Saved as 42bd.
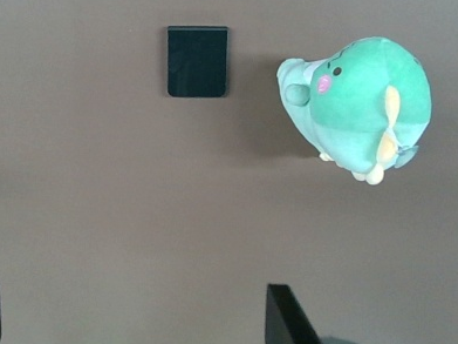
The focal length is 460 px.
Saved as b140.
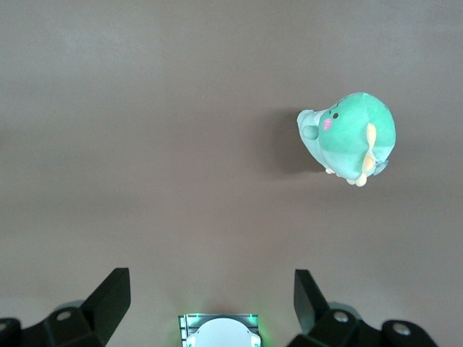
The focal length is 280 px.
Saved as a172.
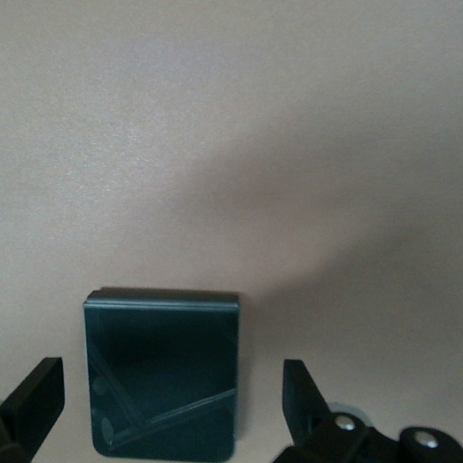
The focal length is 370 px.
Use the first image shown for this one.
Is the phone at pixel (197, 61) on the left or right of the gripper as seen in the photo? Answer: right
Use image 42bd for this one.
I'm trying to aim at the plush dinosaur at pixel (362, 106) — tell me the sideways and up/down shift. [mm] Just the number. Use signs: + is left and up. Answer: (-181, 53)
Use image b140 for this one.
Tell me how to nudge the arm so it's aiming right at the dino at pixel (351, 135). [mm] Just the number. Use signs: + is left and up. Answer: (-173, 87)
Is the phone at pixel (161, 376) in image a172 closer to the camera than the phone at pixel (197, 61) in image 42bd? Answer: yes
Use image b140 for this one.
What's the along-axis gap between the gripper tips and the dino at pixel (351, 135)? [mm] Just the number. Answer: 224
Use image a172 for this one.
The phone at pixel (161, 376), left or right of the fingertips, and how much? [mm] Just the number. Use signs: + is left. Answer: 8
